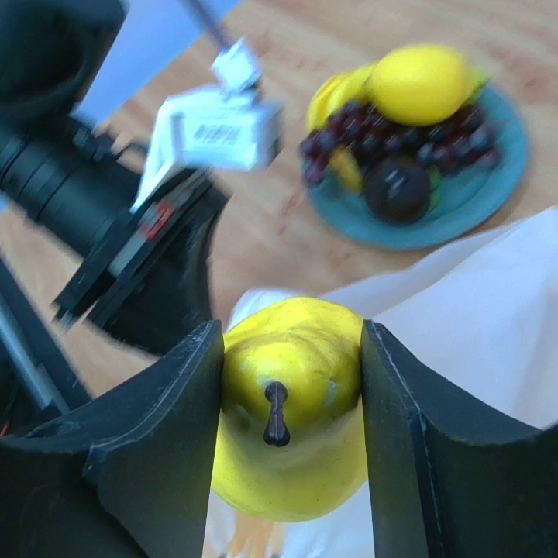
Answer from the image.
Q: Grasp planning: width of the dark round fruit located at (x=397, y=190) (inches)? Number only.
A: 2.4
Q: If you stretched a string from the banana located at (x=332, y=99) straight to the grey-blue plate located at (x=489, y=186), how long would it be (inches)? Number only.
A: 6.7
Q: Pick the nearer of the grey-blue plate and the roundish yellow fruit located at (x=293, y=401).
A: roundish yellow fruit
